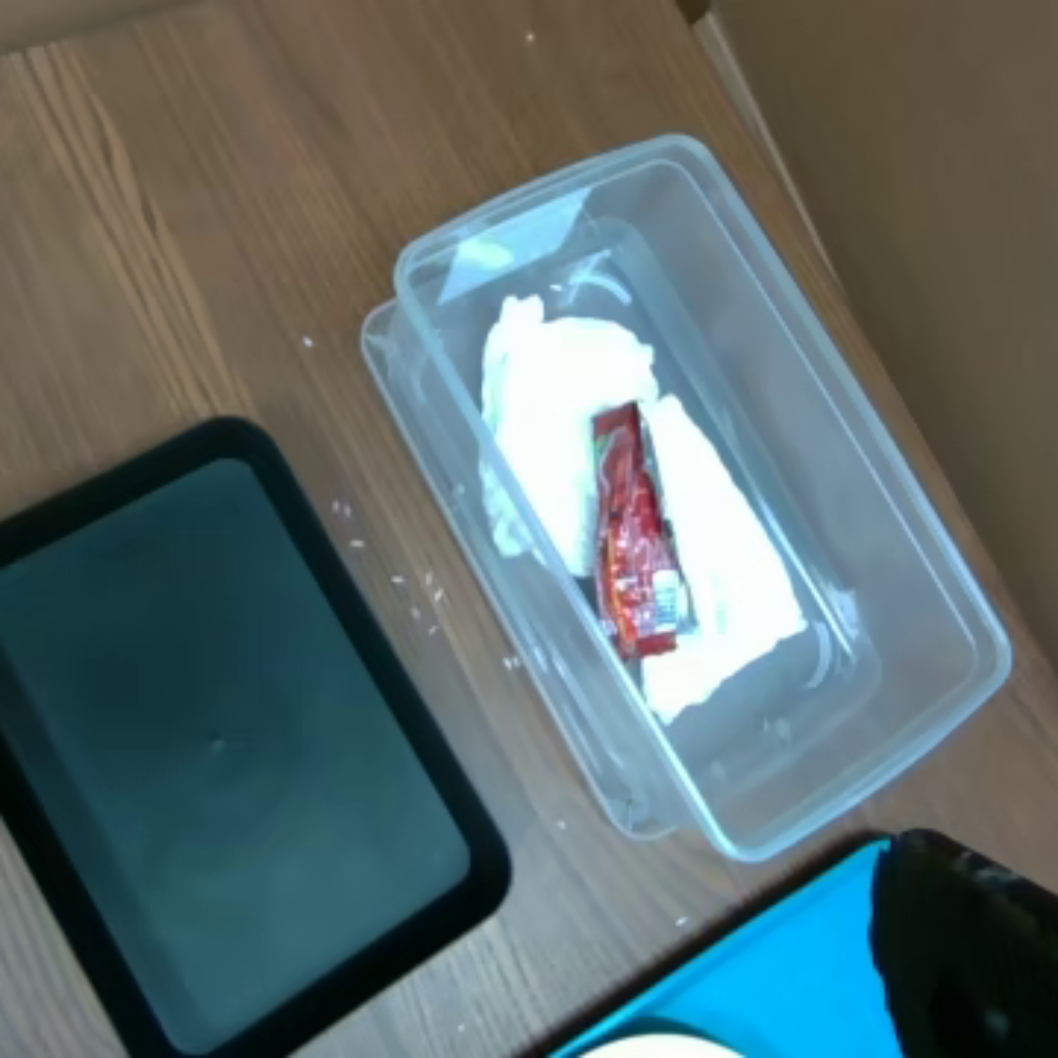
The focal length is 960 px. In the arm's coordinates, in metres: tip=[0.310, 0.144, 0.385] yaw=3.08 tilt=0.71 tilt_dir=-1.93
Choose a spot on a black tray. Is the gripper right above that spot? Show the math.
Black tray: at (201, 780)
Spot straight below the gripper: (224, 768)
Offset right in the image ~ -0.011 m
Offset up in the image ~ -0.006 m
Image right, in the arm's axes = (cos(yaw), sin(yaw)) = (cos(3.08), sin(3.08)) = (-0.998, 0.062)
Image up, in the arm's axes = (-sin(yaw), cos(yaw)) = (-0.062, -0.998)
Move = offset right * image right + offset up * image up = -0.011 * (-0.998, 0.062) + (-0.006) * (-0.062, -0.998) = (0.011, 0.005) m
Goal = tip + move = (0.310, 0.144) + (0.011, 0.005) = (0.321, 0.149) m
Length of the move = sqrt(0.011**2 + 0.005**2) = 0.012 m
Lined up (within 0.02 m)? 0.012 < 0.02, so yes
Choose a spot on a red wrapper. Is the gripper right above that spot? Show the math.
Red wrapper: at (633, 530)
Spot straight below the gripper: (224, 768)
Offset right in the image ~ 0.202 m
Offset up in the image ~ 0.123 m
Image right, in the arm's axes = (cos(yaw), sin(yaw)) = (cos(3.08), sin(3.08)) = (-0.998, 0.062)
Image up, in the arm's axes = (-sin(yaw), cos(yaw)) = (-0.062, -0.998)
Move = offset right * image right + offset up * image up = 0.202 * (-0.998, 0.062) + 0.123 * (-0.062, -0.998) = (-0.209, -0.110) m
Goal = tip + move = (0.310, 0.144) + (-0.209, -0.110) = (0.101, 0.034) m
Length of the move = sqrt((-0.209)**2 + (-0.110)**2) = 0.236 m
Lined up (within 0.02 m)? 0.236 >= 0.02, so no
